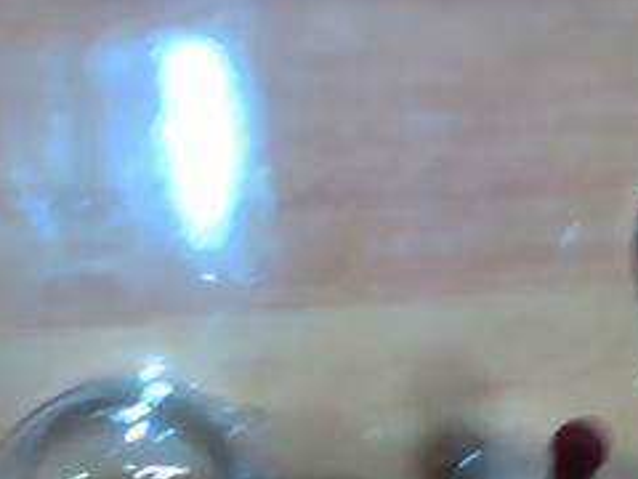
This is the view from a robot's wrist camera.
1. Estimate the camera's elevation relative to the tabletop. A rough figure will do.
16 inches
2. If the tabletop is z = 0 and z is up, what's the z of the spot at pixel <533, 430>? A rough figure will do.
0 inches
